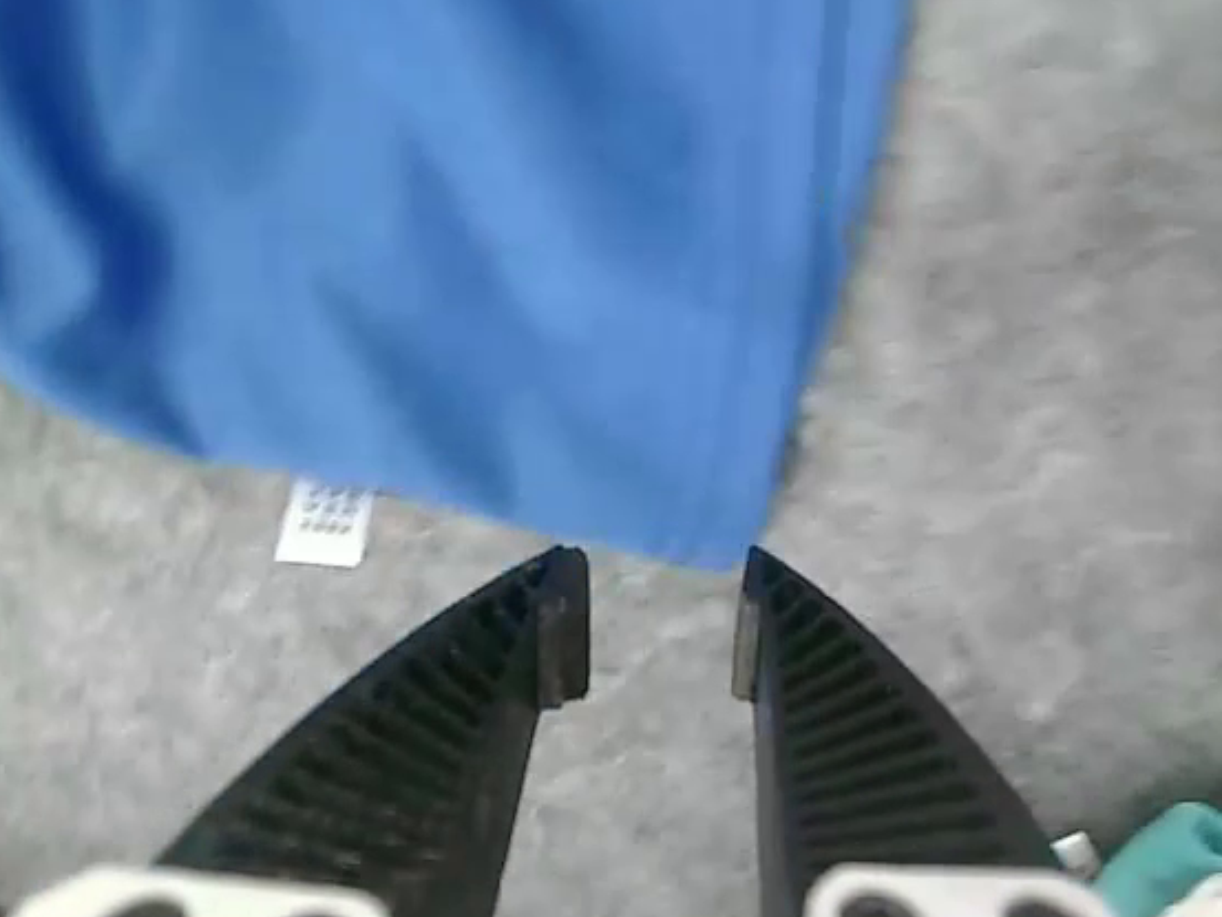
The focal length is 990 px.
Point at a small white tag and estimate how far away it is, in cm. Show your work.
Location: (325, 518)
Edges: (283, 519), (366, 533)
Apparent size = sqrt((366 - 283)^2 + (533 - 519)^2) = 84 px
True size ≈ 1.7 cm
Distance = focal length * true size / apparent size = 990 * 1.7 / 84 = 20.0 cm
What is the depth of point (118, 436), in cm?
19.6
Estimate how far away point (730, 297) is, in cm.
17.7
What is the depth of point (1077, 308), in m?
0.178
